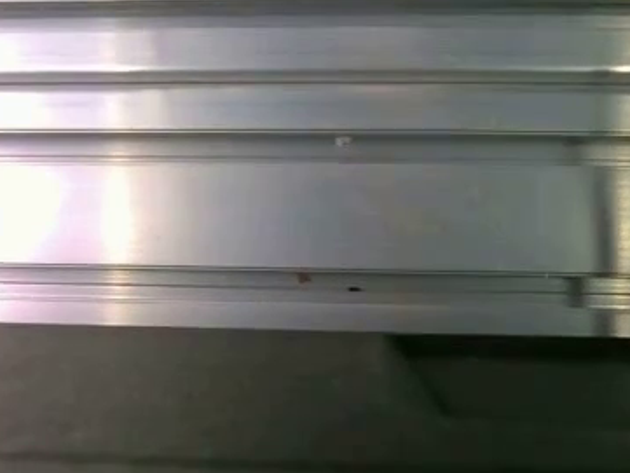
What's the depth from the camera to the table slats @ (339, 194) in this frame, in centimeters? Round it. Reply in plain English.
21 cm, roughly.
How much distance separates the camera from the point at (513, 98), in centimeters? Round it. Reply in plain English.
I'd say 21 cm.
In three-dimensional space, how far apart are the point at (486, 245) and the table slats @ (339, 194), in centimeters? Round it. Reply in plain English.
It's about 5 cm.
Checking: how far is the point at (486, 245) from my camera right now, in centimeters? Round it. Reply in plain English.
Somewhere near 21 cm.
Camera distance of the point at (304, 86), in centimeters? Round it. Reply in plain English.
The depth is 21 cm.
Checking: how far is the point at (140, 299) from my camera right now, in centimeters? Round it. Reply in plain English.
Roughly 23 cm.
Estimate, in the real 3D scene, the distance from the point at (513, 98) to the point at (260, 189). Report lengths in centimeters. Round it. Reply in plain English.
Looks like 8 cm.
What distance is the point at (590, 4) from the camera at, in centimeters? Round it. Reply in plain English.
Roughly 20 cm.
